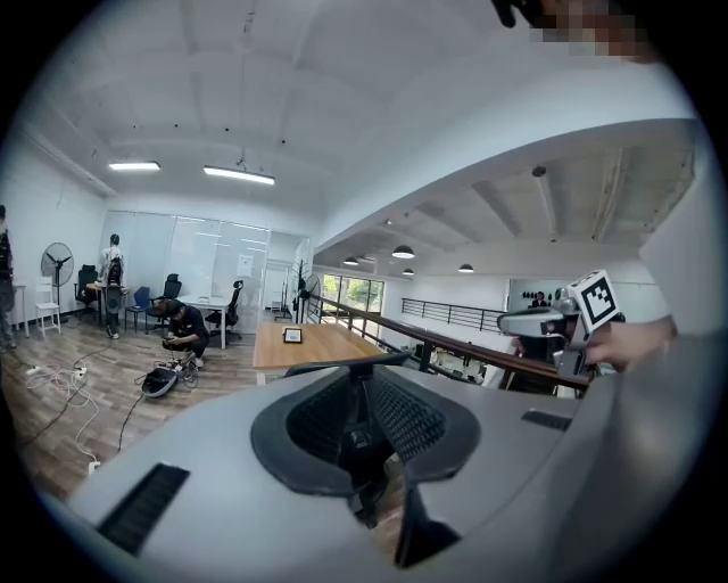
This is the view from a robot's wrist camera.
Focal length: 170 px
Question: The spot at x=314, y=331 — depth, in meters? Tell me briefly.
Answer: From the lens, the spot at x=314, y=331 is about 1.727 m away.

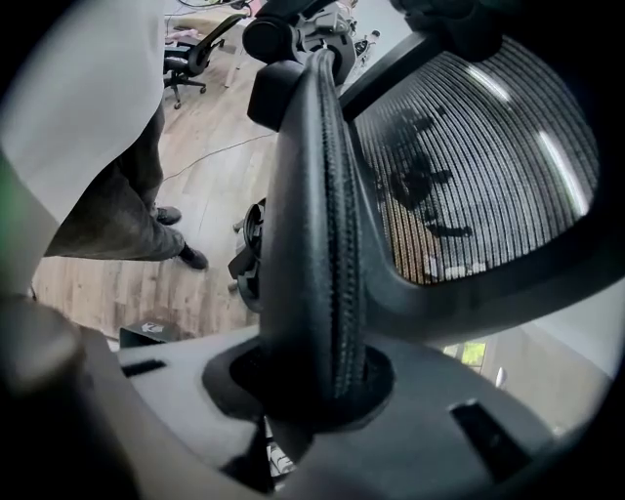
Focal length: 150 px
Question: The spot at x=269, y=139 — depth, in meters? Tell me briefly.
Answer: From the lens, the spot at x=269, y=139 is about 1.241 m away.

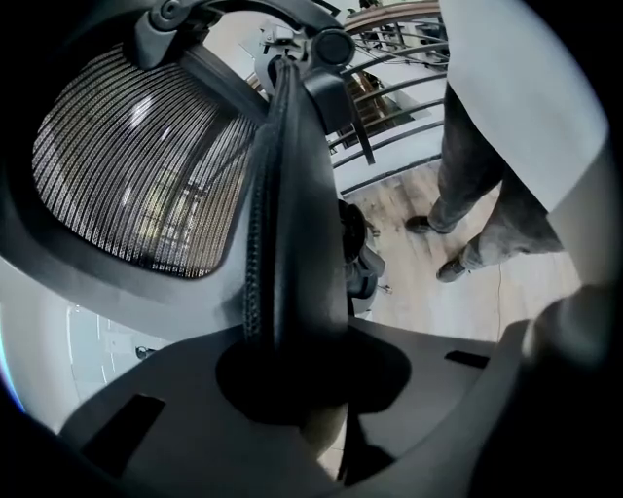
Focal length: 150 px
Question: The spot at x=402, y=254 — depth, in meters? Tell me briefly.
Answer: From the lens, the spot at x=402, y=254 is about 0.888 m away.

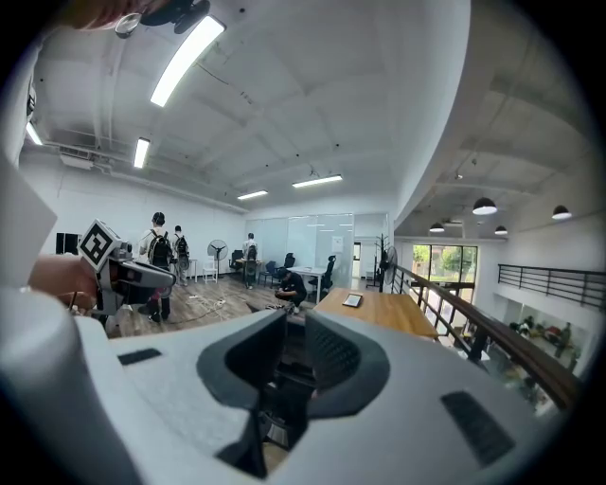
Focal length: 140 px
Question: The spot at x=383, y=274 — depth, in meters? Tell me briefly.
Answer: From the lens, the spot at x=383, y=274 is about 2.693 m away.

